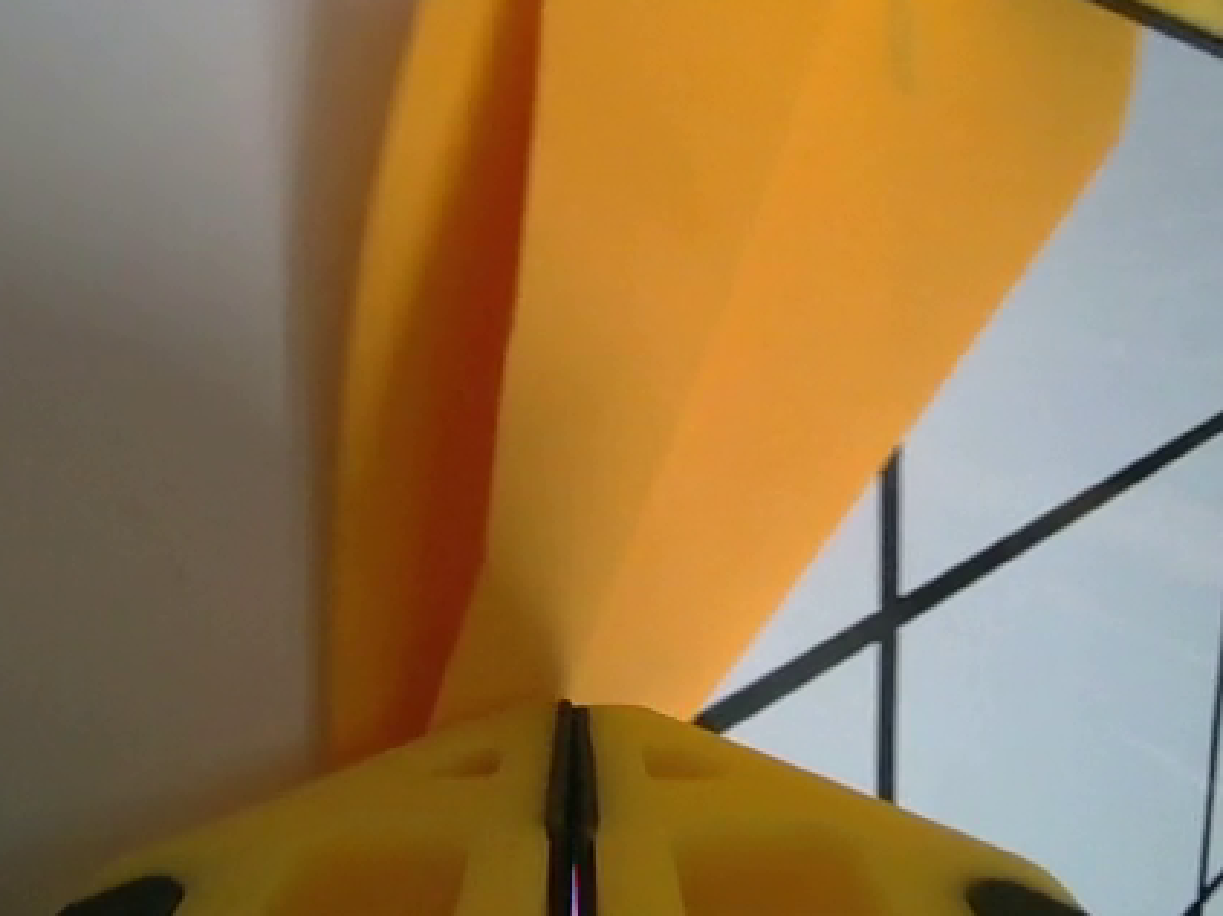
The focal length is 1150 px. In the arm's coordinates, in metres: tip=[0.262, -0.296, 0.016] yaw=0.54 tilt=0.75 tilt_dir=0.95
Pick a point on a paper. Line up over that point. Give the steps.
Paper: at (738, 218)
Going straight down, the gripper lands at: (520, 720)
Error right in the picture: about 0.023 m
Error up in the picture: about 0.042 m
Picture right, in the arm's axes = (cos(yaw), sin(yaw)) = (cos(0.54), sin(0.54)) = (0.858, 0.514)
Picture up, in the arm's axes = (-sin(yaw), cos(yaw)) = (-0.514, 0.858)
Move = error right * picture right + error up * picture up = 0.023 * (0.858, 0.514) + 0.042 * (-0.514, 0.858) = (-0.002, 0.048) m
New position = tip + move = (0.262, -0.296) + (-0.002, 0.048) = (0.260, -0.248) m
Distance to move = sqrt((-0.002)^2 + 0.048^2) = 0.048 m
Lined up before moving (within 0.02 m)? 0.048 >= 0.02, so no
